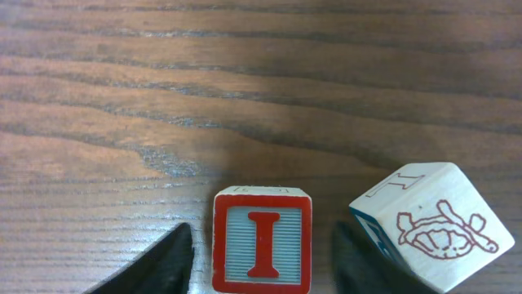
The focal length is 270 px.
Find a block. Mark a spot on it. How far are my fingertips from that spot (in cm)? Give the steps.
Where the fingertips would meet: pixel (258, 242), depth ~ 9.5 cm
Block: pixel (262, 233), depth ~ 8.3 cm
Forward = object depth - fingertip depth = 8.3 - 9.5 = -1.2 cm
Right of the fingertips ~ 0.1 cm
Down from the fingertips ~ -0.7 cm
Straight-line distance = sqrt(forward**2 + right**2 + down**2) = sqrt((-1.2)**2 + 0.1**2 + (-0.7)**2) = 1.4 cm
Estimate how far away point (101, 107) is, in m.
0.116
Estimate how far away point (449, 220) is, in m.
0.077
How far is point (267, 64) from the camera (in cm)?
11.5
